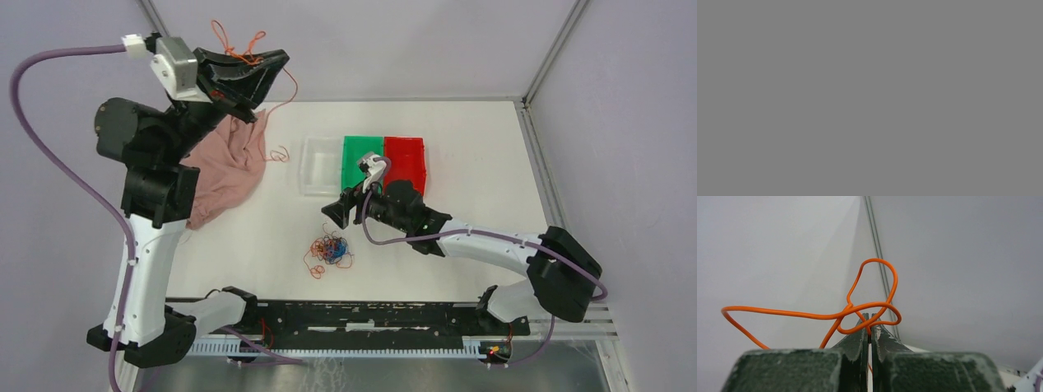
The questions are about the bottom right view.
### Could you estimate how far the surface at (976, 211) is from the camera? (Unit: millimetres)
Around 660 mm.

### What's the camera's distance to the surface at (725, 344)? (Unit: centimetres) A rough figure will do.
51 cm from the camera.

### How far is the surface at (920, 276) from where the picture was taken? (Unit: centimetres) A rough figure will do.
Roughly 92 cm from the viewpoint.

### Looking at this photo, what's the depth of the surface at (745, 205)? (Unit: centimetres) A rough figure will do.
The camera is 52 cm from the surface at (745, 205).

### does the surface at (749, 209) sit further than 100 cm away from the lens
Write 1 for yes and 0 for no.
0

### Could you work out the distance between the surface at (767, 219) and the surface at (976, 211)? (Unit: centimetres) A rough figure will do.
The distance is about 74 cm.

